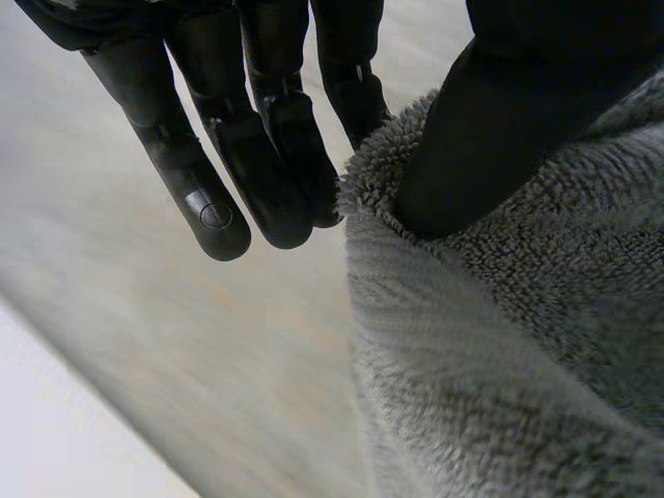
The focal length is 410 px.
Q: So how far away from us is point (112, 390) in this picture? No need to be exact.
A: Somewhere near 61 centimeters.
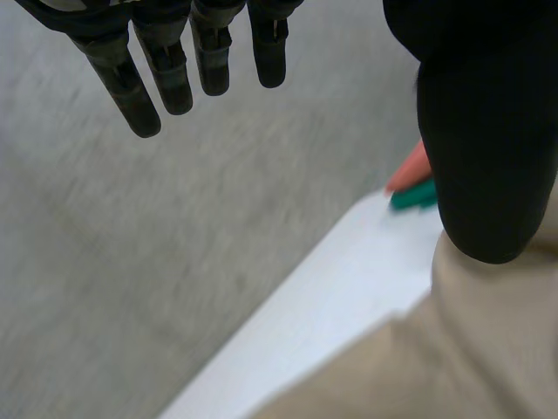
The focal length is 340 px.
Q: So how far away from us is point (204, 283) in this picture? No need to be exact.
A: Somewhere near 71 centimeters.
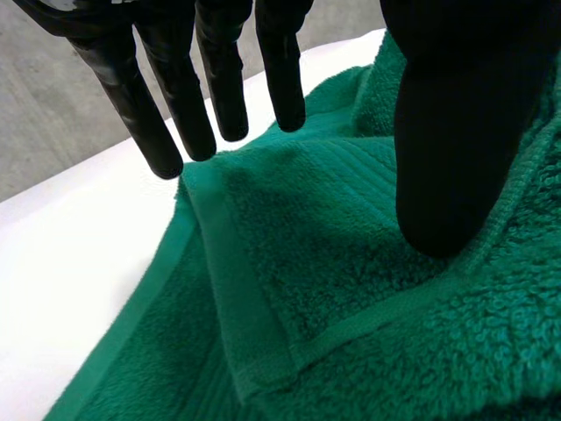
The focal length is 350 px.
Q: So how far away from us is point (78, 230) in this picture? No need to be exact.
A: Somewhere near 31 centimeters.
